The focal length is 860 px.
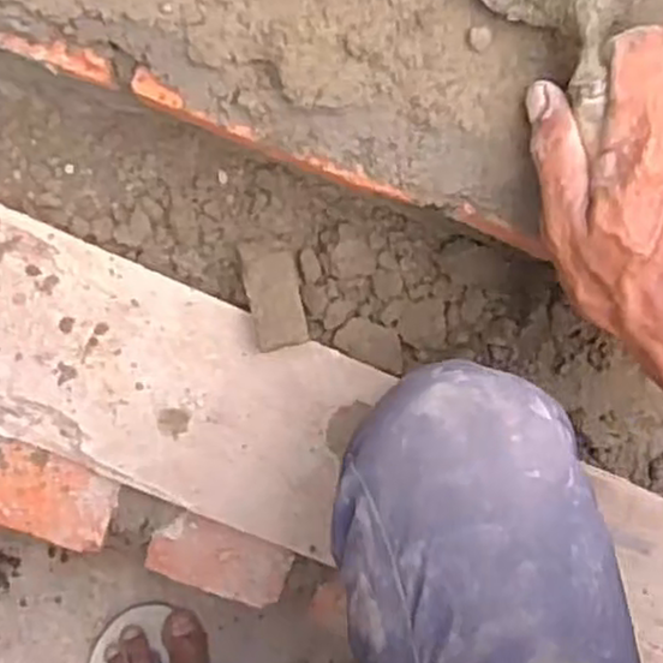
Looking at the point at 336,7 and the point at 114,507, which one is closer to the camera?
the point at 336,7

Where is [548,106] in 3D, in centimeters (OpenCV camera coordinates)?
(10.1, -10.1, 41.4)

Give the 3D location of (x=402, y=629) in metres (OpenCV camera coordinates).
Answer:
(0.035, 0.148, 0.408)

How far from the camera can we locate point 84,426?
55.1cm

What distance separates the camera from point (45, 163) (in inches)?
22.10

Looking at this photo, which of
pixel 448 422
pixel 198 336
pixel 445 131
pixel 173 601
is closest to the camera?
pixel 448 422

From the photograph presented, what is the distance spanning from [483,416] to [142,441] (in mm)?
245

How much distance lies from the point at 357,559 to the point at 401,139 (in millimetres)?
212

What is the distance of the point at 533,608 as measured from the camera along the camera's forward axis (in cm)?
39.1

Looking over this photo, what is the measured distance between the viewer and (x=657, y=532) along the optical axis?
561mm

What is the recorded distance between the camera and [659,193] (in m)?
0.380

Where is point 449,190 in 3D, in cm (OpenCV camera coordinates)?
(6.2, -7.1, 46.2)

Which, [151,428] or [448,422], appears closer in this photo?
[448,422]

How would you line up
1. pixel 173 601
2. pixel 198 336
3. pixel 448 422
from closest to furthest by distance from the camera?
pixel 448 422, pixel 198 336, pixel 173 601

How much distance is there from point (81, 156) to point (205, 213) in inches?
3.23

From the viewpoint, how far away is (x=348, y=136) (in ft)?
1.498

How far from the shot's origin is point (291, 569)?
57.9 centimetres

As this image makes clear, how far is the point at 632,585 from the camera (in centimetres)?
56.7

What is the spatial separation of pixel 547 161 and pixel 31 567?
1.812ft

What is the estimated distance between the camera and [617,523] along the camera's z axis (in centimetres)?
56.5

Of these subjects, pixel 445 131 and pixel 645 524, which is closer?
pixel 445 131

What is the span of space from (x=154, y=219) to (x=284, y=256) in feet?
0.293

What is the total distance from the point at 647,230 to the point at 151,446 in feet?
1.073
